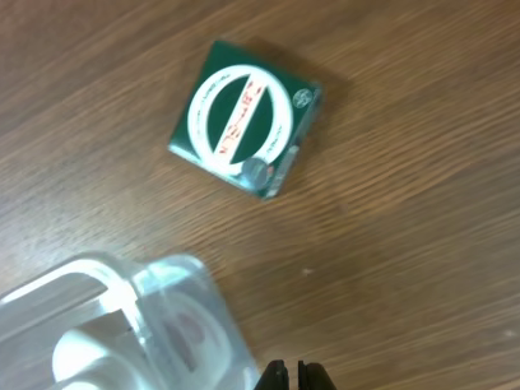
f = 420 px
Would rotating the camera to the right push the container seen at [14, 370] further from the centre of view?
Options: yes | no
yes

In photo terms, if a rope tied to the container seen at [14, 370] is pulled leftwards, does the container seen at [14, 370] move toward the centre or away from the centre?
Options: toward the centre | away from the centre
away from the centre

